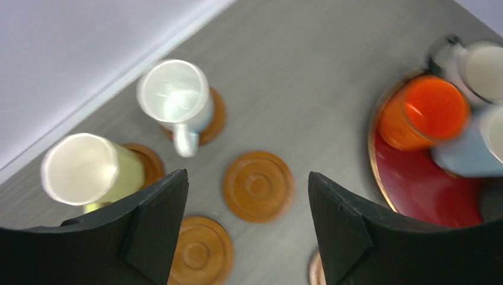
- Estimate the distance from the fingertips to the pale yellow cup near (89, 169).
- 26.4 cm
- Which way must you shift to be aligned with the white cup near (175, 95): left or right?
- Left
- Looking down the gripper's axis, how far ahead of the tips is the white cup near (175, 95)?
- 22.1 cm
